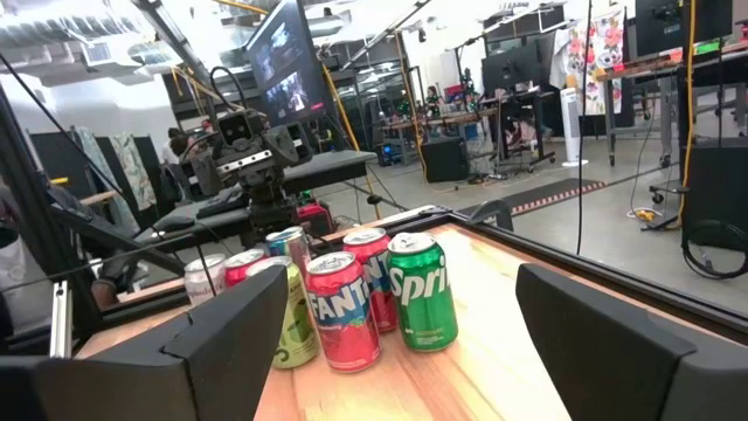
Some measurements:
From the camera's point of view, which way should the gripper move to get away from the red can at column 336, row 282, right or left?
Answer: Right.
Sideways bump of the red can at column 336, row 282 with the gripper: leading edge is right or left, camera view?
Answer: Left.
